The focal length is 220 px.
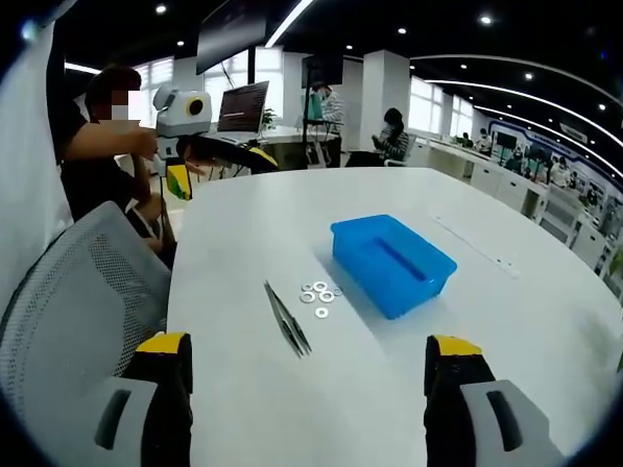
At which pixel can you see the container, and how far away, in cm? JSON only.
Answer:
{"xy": [392, 262], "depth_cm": 34.0}

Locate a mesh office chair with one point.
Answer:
(70, 287)

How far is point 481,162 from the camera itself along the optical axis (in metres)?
2.071

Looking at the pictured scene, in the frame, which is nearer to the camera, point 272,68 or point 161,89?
point 161,89

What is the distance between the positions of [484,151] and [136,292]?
578.4 cm

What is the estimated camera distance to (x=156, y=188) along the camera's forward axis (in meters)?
2.948

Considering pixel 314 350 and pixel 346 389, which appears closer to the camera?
pixel 346 389

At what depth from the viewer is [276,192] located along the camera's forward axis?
0.601 meters

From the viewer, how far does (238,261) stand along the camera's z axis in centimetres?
33.4

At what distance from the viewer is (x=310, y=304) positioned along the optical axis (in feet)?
0.869

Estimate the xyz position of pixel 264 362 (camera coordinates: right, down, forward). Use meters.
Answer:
(-0.047, 0.130, 0.191)

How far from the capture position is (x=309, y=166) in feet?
8.306

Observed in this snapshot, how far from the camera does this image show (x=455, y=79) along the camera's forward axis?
3.502 metres

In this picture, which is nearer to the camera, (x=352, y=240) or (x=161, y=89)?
(x=161, y=89)

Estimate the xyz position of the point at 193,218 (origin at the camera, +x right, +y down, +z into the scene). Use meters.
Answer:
(-0.272, -0.036, 0.458)

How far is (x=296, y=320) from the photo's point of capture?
0.795 ft

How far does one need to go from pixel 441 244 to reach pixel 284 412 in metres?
0.410

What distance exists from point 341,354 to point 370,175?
727 mm

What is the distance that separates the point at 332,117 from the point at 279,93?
2.601 metres
